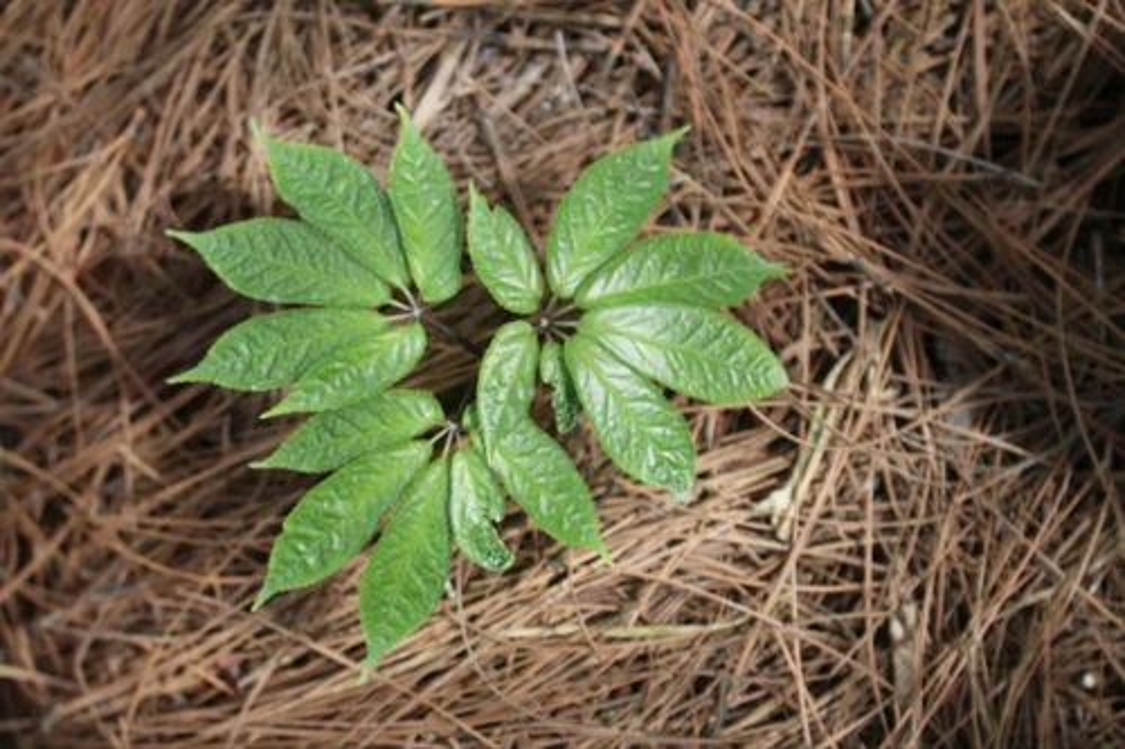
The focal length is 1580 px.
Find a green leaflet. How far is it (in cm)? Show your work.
Location: (284, 264)
Endpoints: (167, 232), (385, 291)
Size in pixels = √((385 - 167)² + (291 - 232)²) = 226 px
Actual size ≈ 7.2 cm
Depth = focal length × actual size / size in pixels = 1580 × 7.2 / 226 = 50.3 cm
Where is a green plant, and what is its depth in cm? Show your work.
Location: (493, 435)
Endpoints: (174, 381), (777, 273)
Size in pixels = √((777 - 174)² + (381 - 273)²) = 613 px
Actual size ≈ 19.5 cm
Depth = focal length × actual size / size in pixels = 1580 × 19.5 / 613 = 50.3 cm
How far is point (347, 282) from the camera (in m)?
0.51
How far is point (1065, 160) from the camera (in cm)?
58.3
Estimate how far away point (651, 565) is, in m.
0.57
